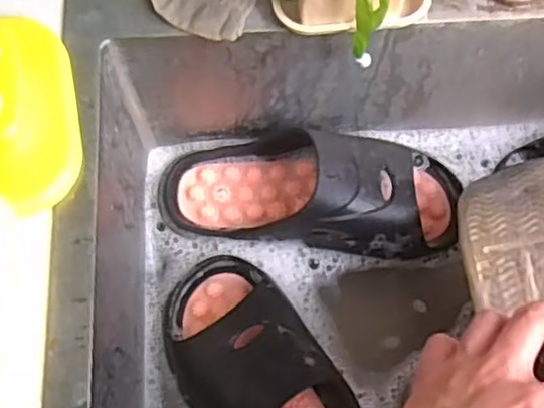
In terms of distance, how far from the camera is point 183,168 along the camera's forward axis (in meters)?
0.572

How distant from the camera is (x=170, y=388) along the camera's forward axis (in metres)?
0.514

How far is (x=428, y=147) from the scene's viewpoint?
588 mm

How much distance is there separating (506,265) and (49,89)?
300 mm

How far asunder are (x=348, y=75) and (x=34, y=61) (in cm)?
22.1

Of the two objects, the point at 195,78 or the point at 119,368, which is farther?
the point at 195,78

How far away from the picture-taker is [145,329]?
0.525 meters

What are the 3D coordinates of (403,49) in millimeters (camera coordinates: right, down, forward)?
(92, -108, 486)

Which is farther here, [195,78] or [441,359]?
[195,78]

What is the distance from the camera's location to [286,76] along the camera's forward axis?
20.00 inches

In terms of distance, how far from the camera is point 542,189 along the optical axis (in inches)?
18.78

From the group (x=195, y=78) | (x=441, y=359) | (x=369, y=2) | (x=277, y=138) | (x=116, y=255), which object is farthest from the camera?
(x=277, y=138)

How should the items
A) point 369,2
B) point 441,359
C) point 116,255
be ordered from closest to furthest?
point 441,359
point 369,2
point 116,255

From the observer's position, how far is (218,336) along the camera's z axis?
1.639 feet

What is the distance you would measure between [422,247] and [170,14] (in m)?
0.258

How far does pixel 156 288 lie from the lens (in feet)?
1.777

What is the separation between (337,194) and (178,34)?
0.163m

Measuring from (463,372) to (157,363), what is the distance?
0.257 m

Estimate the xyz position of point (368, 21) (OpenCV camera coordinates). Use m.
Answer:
(0.058, -0.109, 0.416)

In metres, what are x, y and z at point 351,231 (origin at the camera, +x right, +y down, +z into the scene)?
(0.061, 0.021, 0.537)

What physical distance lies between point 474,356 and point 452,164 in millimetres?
269

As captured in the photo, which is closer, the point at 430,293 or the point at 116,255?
the point at 116,255

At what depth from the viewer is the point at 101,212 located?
0.415m
